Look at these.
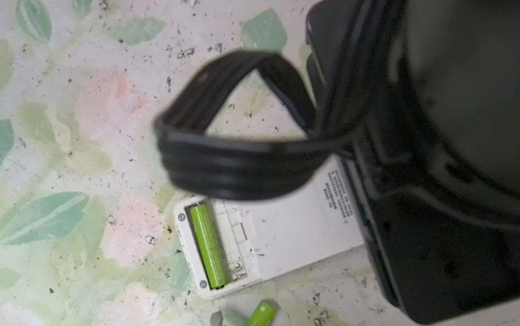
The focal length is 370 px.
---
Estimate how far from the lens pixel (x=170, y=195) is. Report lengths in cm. Approx. 22.0 cm
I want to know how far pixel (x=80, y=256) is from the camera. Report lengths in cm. Approx. 20.1 cm
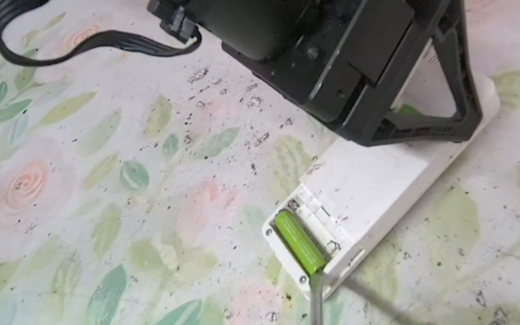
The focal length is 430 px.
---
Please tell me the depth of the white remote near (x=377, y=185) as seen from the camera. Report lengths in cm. Approx. 20.6 cm
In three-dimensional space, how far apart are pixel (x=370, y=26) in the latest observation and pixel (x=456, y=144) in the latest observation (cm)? Approx. 10.2 cm
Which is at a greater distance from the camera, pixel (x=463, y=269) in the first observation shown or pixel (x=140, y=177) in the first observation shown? Pixel (x=140, y=177) in the first observation shown
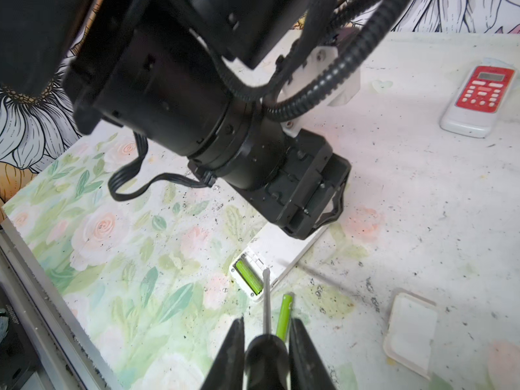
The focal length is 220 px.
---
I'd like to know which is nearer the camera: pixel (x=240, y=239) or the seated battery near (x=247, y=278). The seated battery near (x=247, y=278)
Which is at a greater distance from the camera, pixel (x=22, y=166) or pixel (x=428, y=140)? Pixel (x=22, y=166)
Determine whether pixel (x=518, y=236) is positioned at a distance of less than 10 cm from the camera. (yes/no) No
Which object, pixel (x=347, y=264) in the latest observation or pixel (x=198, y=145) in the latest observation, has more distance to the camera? Pixel (x=347, y=264) in the latest observation
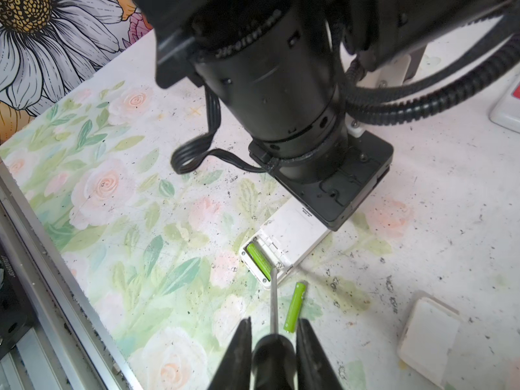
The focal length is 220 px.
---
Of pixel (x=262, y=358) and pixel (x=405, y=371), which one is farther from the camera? Pixel (x=405, y=371)
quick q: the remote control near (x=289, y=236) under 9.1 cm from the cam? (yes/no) No
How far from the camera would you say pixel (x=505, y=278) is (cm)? Approx. 18.1 cm
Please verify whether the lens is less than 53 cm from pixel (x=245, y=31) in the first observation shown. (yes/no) Yes
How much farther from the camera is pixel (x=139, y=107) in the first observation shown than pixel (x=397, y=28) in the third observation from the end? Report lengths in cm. 9.7 cm
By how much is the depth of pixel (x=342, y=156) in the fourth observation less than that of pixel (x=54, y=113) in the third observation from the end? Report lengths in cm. 26.9 cm
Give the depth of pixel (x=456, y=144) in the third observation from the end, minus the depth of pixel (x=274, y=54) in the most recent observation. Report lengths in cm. 12.9 cm
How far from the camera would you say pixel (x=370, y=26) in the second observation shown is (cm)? Approx. 13.5 cm
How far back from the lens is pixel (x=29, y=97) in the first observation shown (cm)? Approx. 22.8 cm
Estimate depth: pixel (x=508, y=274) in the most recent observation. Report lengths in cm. Approx. 18.2 cm
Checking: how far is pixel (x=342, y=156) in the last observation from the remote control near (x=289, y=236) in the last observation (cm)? Approx. 10.4 cm
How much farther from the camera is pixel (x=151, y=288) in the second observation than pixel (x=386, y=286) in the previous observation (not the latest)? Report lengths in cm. 5.1 cm
